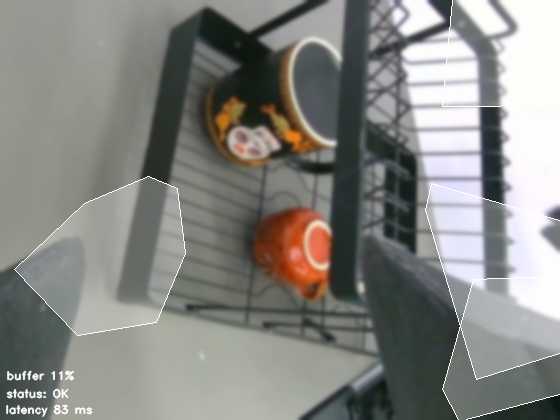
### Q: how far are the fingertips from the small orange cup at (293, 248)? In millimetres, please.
343

